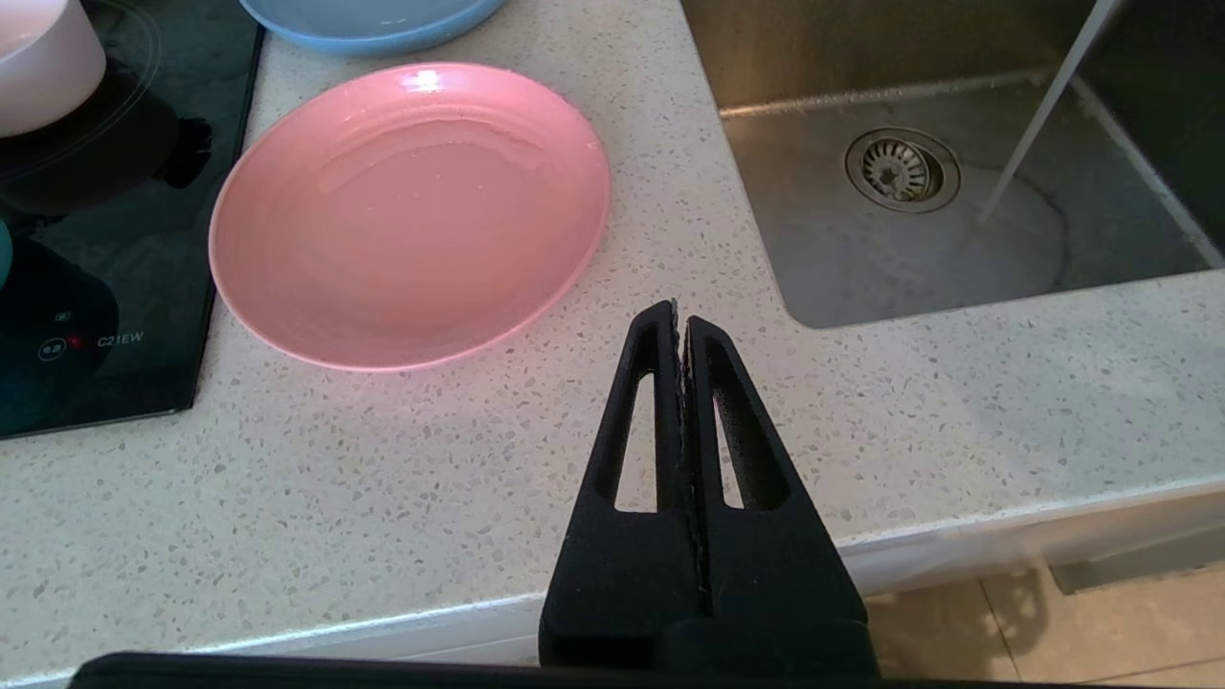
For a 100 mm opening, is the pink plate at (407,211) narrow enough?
no
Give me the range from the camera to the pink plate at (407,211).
approximately 34.6 cm
